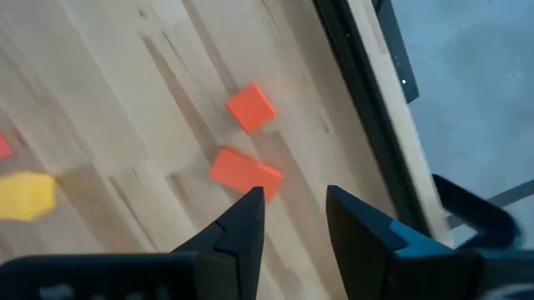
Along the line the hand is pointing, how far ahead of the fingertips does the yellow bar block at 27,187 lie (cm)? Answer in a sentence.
The yellow bar block at 27,187 lies ahead of the gripper tips, along the gripper axis, by 9.9 centimetres.
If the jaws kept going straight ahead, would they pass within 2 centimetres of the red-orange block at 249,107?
No.
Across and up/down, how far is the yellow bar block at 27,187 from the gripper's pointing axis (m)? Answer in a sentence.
In the gripper's own frame, pointing the fingers straight at the yellow bar block at 27,187 calls for a shift of 0.212 metres left and 0.050 metres down.
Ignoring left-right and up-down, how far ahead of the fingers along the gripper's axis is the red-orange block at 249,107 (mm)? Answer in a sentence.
Measured along the approach axis, the fingertips are short of the red-orange block at 249,107 by 113 millimetres.
